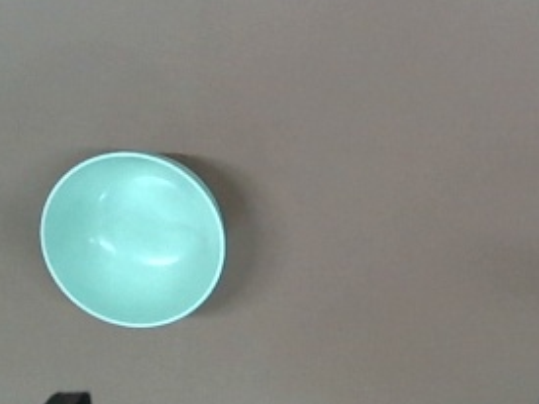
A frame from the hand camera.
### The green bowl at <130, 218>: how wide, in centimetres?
It measures about 13.4 cm.

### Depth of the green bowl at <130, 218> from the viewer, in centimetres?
It's 59.7 cm away.

